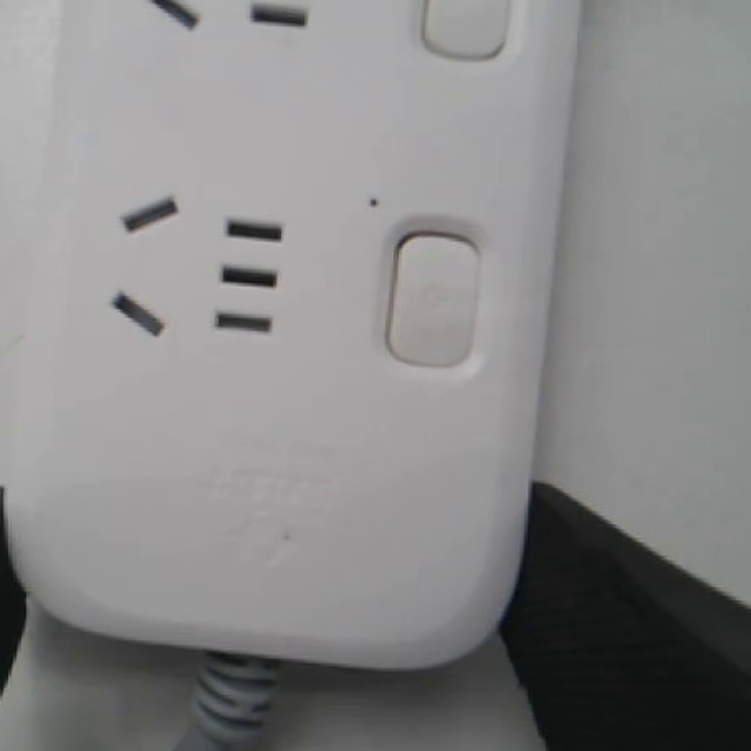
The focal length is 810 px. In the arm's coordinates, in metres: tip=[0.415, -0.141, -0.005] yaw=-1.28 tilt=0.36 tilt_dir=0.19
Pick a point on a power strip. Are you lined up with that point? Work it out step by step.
Power strip: at (277, 430)
Where the gripper would land: (268, 577)
Gap right in the picture ≈ 0.001 m
Gap up in the picture ≈ 0.023 m
Picture right, in the arm's axes = (cos(yaw), sin(yaw)) = (cos(-1.28), sin(-1.28)) = (0.287, -0.958)
Picture up, in the arm's axes = (-sin(yaw), cos(yaw)) = (0.958, 0.287)
Move = gap right × picture right + gap up × picture up = 0.001 × (0.287, -0.958) + 0.023 × (0.958, 0.287) = (0.022, 0.006) m
Target = tip + move = (0.415, -0.141) + (0.022, 0.006) = (0.437, -0.135) m
Distance to move = √(0.022² + 0.006²) = 0.023 m
Lined up (within 0.02 m)? 0.023 ≥ 0.02, so no
